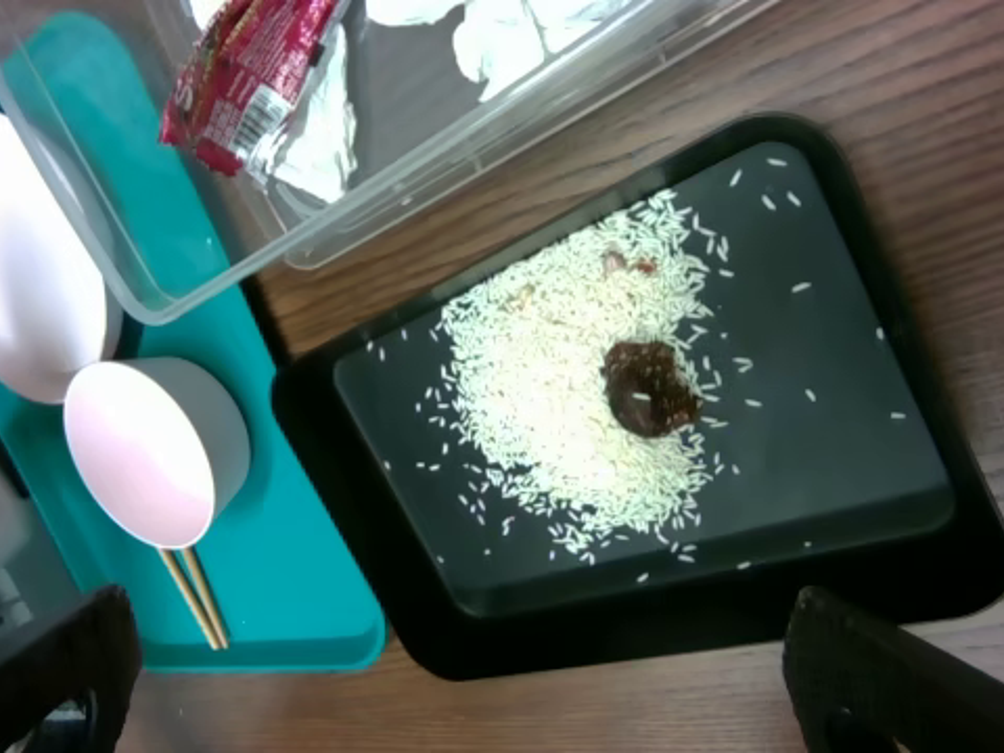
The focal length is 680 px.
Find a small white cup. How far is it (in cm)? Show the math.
Pixel: (155, 425)
Endpoints: (84, 370), (223, 509)
Size in pixels = √((223 - 84)² + (509 - 370)²) = 197 px
Actual size ≈ 11.7 cm
Depth = focal length × actual size / size in pixels = 680 × 11.7 / 197 = 40.4 cm
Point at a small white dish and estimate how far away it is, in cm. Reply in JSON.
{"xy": [34, 310], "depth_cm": 46.0}
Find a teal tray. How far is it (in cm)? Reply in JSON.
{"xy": [300, 607], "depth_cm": 45.2}
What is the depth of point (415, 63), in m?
0.28
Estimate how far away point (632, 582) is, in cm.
33.1
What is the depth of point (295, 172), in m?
0.31
